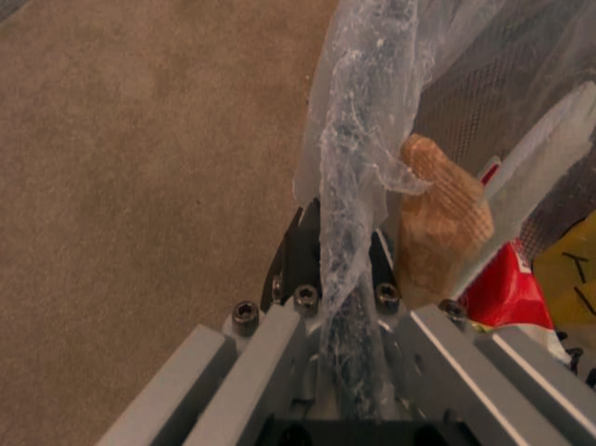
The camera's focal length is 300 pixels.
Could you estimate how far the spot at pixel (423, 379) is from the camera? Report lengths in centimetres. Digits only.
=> 8.2
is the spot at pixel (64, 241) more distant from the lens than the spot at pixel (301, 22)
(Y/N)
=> N.
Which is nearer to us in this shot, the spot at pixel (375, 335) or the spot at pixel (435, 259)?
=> spot at pixel (375, 335)
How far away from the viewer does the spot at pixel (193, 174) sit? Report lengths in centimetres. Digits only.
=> 46.7
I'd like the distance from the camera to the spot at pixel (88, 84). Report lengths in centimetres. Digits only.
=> 48.4
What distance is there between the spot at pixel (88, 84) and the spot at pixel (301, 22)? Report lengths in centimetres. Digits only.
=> 43.3
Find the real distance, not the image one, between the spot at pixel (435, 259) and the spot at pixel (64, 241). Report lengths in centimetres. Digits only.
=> 43.9
